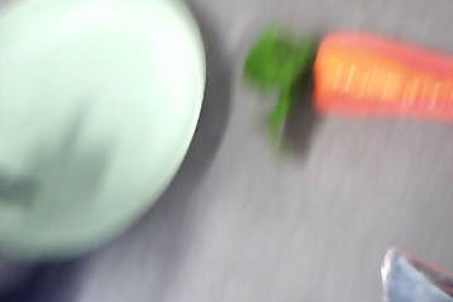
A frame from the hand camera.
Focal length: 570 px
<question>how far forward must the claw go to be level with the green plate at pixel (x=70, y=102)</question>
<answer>Estimated 11.2 in.</answer>
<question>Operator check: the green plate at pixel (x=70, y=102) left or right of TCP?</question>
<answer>I'm going with left.</answer>
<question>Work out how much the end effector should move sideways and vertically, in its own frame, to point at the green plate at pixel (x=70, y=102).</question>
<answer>Go 3.4 in to the left and 1.7 in down.</answer>
